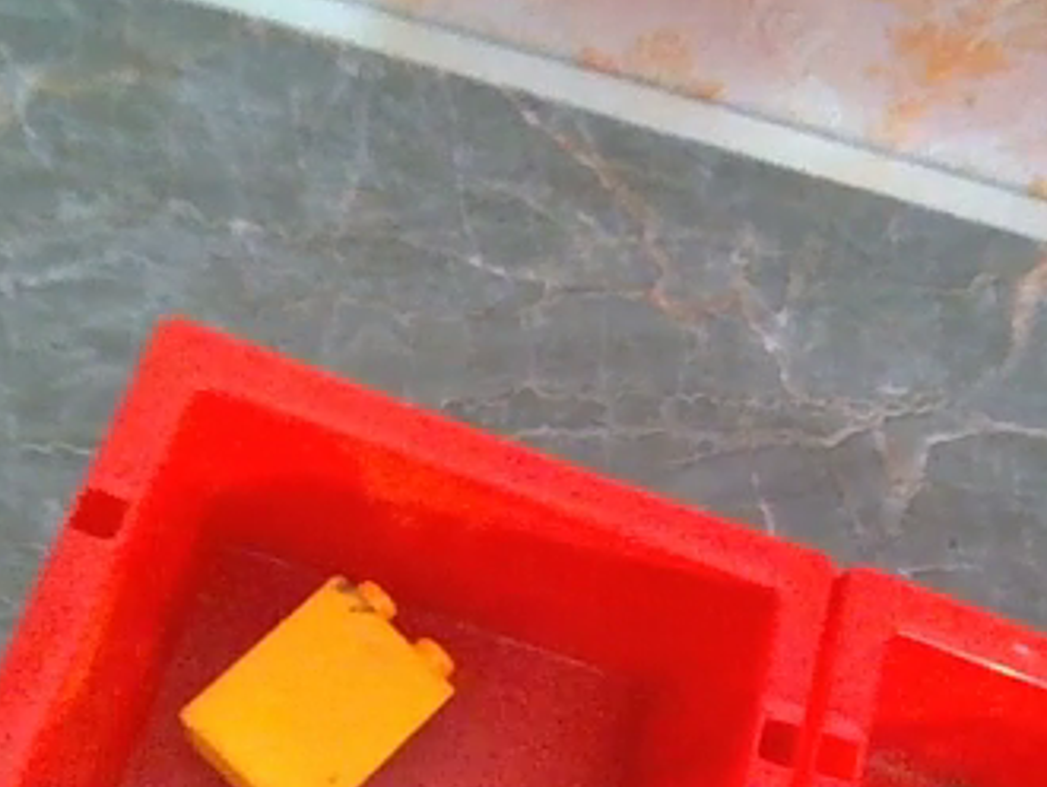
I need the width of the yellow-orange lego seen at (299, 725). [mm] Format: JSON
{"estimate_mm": 40}
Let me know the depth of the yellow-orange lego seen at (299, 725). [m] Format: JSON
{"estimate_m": 0.226}
